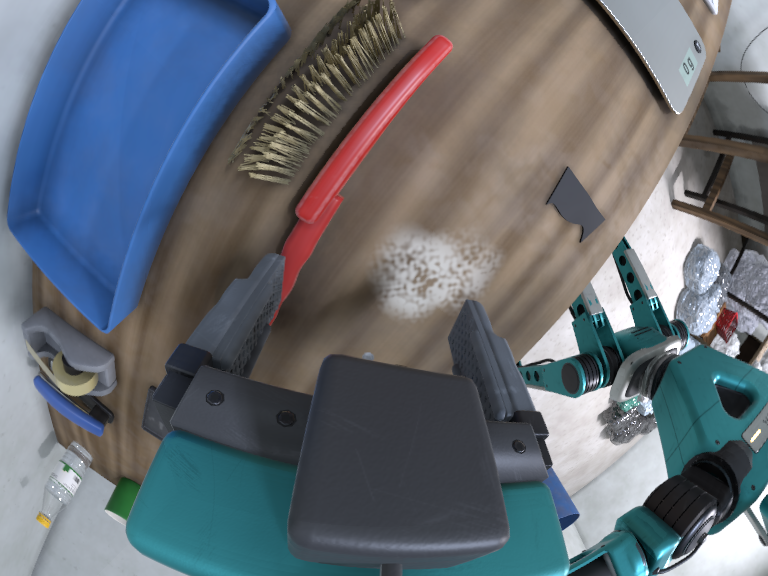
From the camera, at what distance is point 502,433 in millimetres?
73

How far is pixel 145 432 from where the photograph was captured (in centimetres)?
32.2

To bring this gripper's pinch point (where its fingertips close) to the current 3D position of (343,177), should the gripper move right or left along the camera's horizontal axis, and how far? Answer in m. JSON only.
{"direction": "left", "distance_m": 0.020}

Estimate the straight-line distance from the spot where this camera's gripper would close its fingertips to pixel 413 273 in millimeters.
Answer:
100

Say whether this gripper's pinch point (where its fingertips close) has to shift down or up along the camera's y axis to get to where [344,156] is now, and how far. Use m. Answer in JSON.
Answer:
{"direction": "up", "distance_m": 0.089}

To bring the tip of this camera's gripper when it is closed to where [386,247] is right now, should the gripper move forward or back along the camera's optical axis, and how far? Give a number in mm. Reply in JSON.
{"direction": "forward", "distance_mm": 84}

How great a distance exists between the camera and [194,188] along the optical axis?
0.677ft

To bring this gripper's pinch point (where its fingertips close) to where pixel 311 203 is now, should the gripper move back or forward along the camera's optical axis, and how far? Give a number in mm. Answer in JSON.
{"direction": "forward", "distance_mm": 30}

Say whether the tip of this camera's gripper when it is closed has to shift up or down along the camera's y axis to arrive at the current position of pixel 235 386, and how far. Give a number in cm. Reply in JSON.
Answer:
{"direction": "down", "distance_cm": 1.8}

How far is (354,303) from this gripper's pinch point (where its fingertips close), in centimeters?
10.4

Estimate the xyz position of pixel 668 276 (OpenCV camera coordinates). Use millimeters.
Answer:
(1700, -69, 1250)

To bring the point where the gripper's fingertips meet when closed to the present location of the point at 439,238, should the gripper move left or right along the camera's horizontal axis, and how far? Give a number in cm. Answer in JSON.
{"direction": "right", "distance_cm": 5.1}

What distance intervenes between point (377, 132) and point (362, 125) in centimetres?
1.1

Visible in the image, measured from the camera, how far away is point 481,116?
0.20 meters

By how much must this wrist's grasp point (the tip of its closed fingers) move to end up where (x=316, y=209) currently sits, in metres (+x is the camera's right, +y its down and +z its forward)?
(-0.038, -0.057, 0.032)

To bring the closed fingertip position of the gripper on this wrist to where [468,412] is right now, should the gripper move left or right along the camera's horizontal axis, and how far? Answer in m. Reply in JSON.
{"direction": "right", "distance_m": 0.021}

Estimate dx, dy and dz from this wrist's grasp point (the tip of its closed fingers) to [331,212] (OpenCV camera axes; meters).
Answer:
(-0.030, -0.058, 0.043)

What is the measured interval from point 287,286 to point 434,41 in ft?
0.67

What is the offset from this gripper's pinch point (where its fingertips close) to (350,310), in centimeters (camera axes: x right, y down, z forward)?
(-2.3, 1.3, 10.4)
